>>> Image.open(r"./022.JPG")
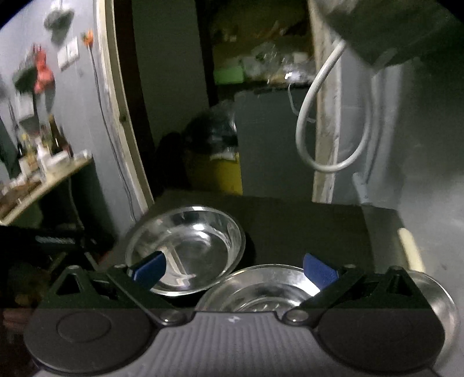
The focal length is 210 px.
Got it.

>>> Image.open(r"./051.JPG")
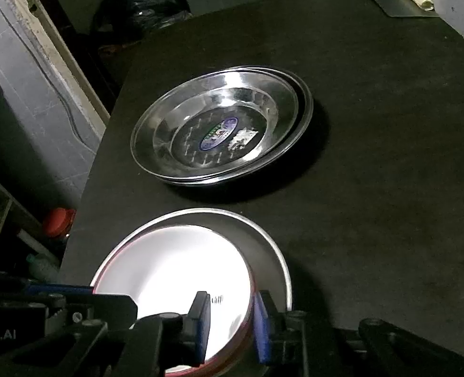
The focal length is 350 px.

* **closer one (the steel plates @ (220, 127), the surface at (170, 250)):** the surface at (170, 250)
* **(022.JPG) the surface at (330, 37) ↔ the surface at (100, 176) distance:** 102.4 centimetres
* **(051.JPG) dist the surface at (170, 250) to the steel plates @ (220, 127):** 18.1 centimetres
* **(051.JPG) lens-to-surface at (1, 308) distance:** 8.8 centimetres
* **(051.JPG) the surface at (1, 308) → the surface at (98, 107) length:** 107.4 centimetres
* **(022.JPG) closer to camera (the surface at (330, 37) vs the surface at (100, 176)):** the surface at (330, 37)
